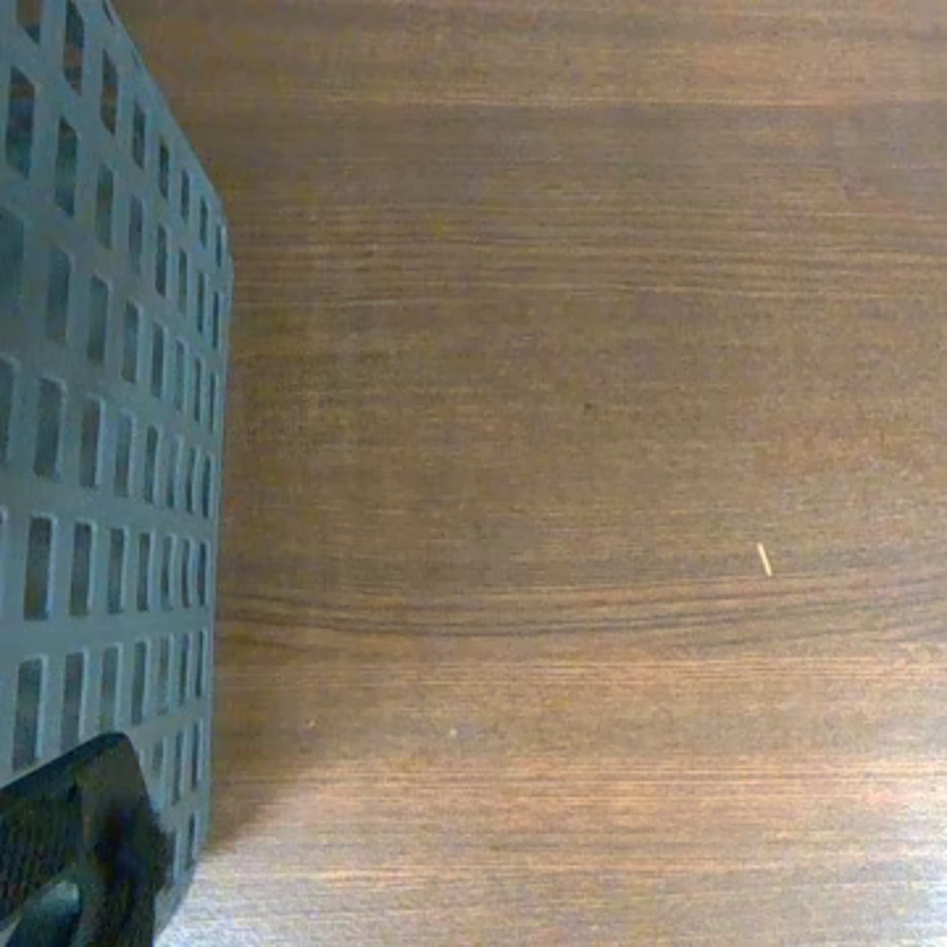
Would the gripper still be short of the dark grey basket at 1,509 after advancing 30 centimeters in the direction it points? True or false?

False

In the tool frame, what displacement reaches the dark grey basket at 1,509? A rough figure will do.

6 inches left, 1 inch down and 4 inches forward

